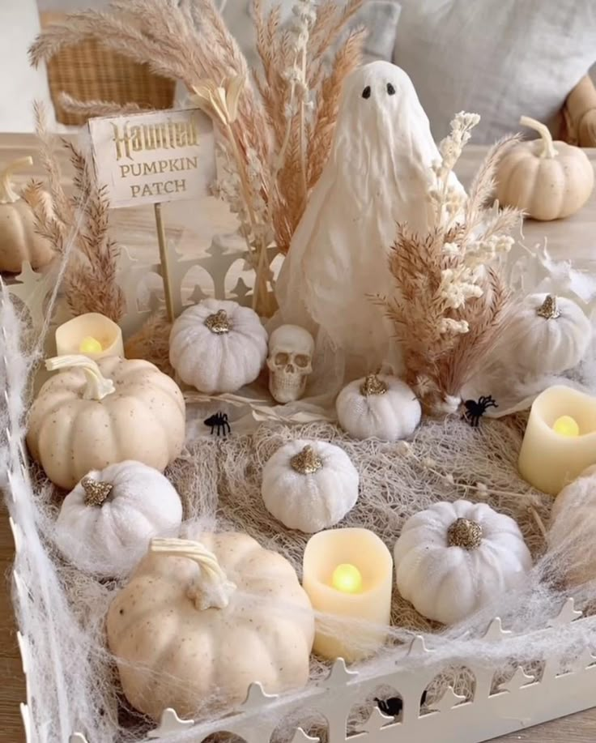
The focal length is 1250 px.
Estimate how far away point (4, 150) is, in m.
1.194
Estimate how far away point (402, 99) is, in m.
0.774
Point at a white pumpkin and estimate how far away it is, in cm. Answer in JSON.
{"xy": [209, 625], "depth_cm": 62.9}
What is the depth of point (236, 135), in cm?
84.1
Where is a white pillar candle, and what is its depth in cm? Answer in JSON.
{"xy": [349, 591], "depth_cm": 67.8}
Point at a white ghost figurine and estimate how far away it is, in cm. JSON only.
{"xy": [359, 219], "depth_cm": 80.1}
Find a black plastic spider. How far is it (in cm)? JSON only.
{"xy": [394, 705], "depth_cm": 66.4}
